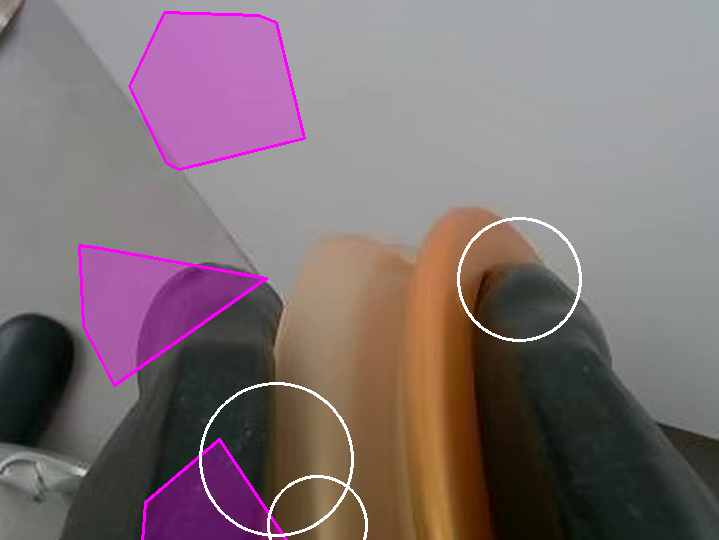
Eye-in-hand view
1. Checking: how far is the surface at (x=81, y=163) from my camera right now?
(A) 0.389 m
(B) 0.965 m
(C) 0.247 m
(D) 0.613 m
D
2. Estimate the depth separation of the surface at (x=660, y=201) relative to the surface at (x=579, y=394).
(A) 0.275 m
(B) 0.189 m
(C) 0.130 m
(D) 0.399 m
B
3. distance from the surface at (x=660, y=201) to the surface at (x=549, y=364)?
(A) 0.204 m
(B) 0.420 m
A
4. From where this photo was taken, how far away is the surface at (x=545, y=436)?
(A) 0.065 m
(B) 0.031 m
A
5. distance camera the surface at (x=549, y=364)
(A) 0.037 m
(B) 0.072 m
B
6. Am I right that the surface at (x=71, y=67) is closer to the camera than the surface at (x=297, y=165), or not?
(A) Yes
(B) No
B
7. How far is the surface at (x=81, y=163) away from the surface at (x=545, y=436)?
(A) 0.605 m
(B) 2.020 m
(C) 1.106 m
A
